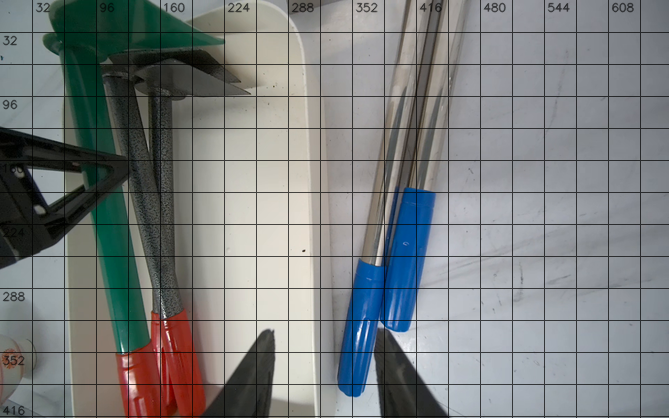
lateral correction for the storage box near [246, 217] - left 88 mm
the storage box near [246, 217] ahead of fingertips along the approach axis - 158 mm
